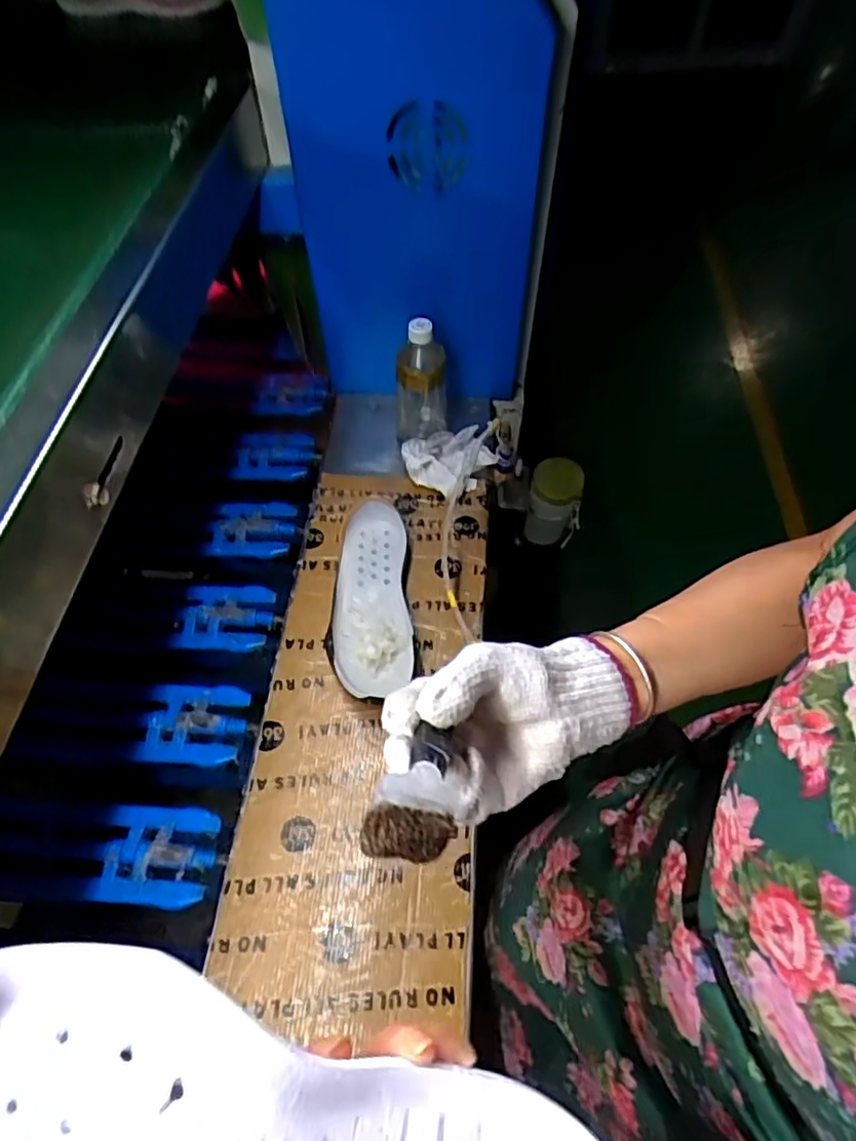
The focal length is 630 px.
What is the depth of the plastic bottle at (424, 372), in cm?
79.4
